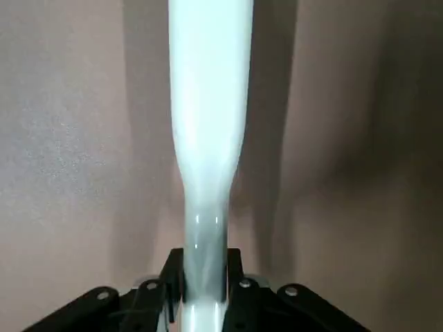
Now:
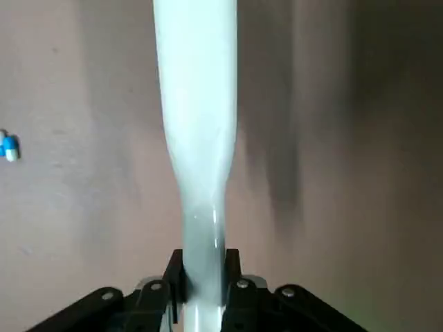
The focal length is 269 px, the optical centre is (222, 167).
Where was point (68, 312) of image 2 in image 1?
on the gripper
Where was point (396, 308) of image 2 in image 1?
out of view
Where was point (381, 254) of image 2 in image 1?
[360, 292]
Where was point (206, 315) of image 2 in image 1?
moved
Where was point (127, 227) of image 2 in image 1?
[50, 203]
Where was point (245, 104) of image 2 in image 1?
hidden
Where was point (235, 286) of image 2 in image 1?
on the gripper
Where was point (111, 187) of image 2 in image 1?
[36, 149]
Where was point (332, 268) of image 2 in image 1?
hidden
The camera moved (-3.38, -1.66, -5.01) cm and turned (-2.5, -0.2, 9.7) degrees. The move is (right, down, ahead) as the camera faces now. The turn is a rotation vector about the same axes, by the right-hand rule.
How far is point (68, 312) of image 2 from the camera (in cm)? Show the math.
Same point in image 1: it moves with the camera, so can't triangulate
Depth by eye ≈ 9.3 cm
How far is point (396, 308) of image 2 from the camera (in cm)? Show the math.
Same point in image 1: out of view, so can't triangulate
Depth by eye ≈ 30.2 cm
